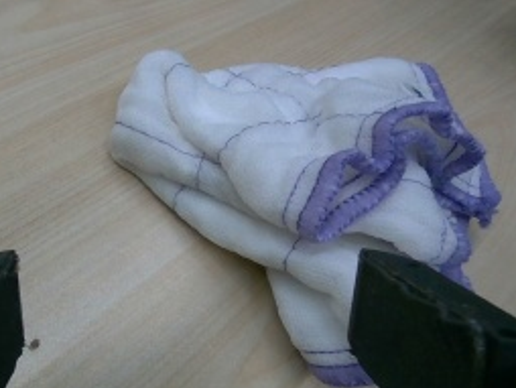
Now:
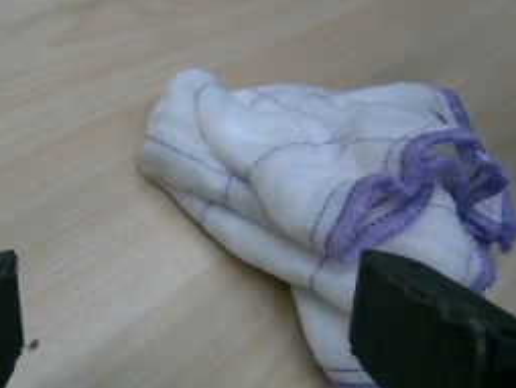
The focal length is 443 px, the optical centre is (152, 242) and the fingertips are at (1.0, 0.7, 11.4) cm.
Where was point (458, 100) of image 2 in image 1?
[435, 73]
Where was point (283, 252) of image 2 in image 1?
[256, 235]
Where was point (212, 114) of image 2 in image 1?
[181, 96]
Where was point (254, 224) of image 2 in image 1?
[227, 207]
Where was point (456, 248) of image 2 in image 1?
[430, 224]
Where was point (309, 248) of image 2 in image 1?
[282, 229]
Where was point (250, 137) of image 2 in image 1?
[221, 118]
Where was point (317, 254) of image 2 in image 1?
[290, 235]
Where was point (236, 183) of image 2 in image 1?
[207, 166]
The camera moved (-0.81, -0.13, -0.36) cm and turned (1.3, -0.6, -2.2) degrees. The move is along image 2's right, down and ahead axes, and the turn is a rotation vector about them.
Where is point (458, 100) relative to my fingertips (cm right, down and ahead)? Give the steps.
In image 1: (435, 73)
Lens distortion: small
With the camera's turn undone = (435, 73) rotated by (-1.3, 0.6, 2.2) degrees = (445, 94)
Disparity in x = 445 − 458 = -13 px
Pixels from centre = 445 − 152 = 293 px
Depth = (focal length × move right − pixels from centre × move ahead) ÷ disparity = (443 × (-0.81) − 293 × (-0.36)) ÷ (-13) = (-358.83 − (-105.48)) ÷ (-13) = -253.35 ÷ (-13) = 19.5 cm
Right of the camera = (x − centre x) × depth ÷ focal length = (458 − 152) × 19.5 ÷ 443 = 13.5 cm
Down from the camera = (y − centre y) × depth ÷ focal length = (100 − 242) × 19.5 ÷ 443 = -6.3 cm
Offset = (right, down, depth) − fingertips = (13.5, -6.3, 19.5) − (1.0, 0.7, 11.4) = (12.5, -7.0, 8.1) cm
Between the fingers? no
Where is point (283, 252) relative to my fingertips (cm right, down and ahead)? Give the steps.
In image 1: (256, 235)
Lens distortion: small
With the camera's turn undone = (256, 235) rotated by (-1.3, 0.6, 2.2) degrees = (261, 249)
Disparity in x = 261 − 283 = -22 px
Pixels from centre = 261 − 152 = 109 px
Depth = (focal length × move right − pixels from centre × move ahead) ÷ disparity = (443 × (-0.81) − 109 × (-0.36)) ÷ (-22) = (-358.83 − (-39.24)) ÷ (-22) = -319.59 ÷ (-22) = 14.5 cm
Right of the camera = (x − centre x) × depth ÷ focal length = (283 − 152) × 14.5 ÷ 443 = 4.3 cm
Down from the camera = (y − centre y) × depth ÷ focal length = (252 − 242) × 14.5 ÷ 443 = 0.3 cm
Offset = (right, down, depth) − fingertips = (4.3, 0.3, 14.5) − (1.0, 0.7, 11.4) = (3.3, -0.4, 3.1) cm
Between the fingers? no
